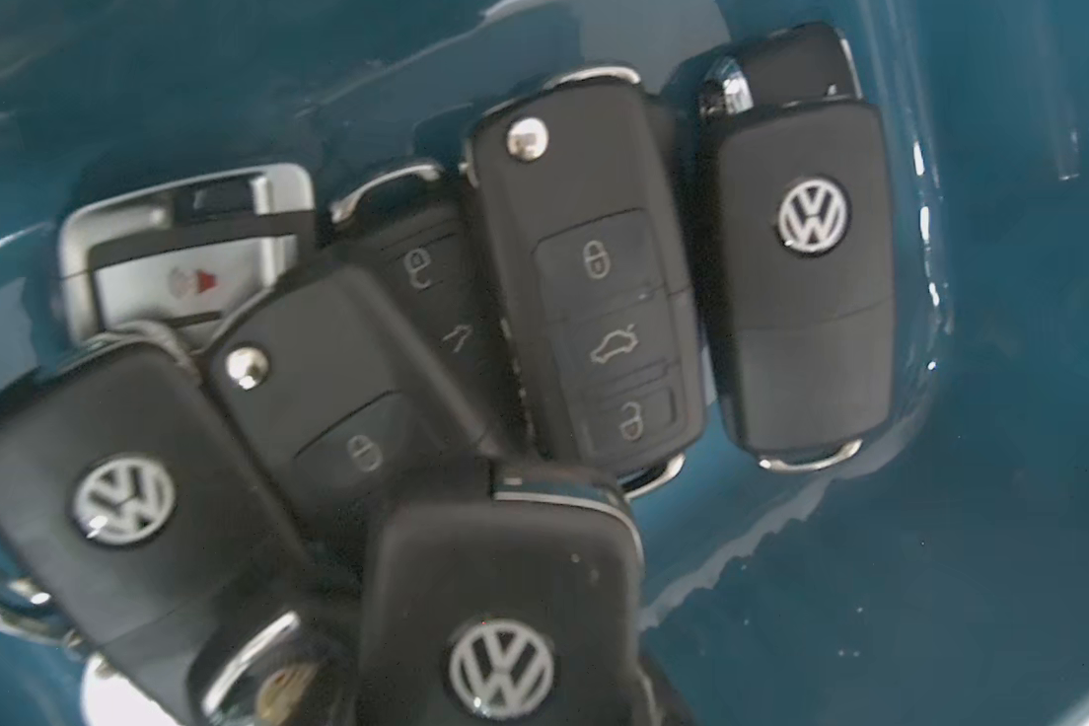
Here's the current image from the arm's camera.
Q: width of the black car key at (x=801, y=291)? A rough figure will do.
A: 3 cm
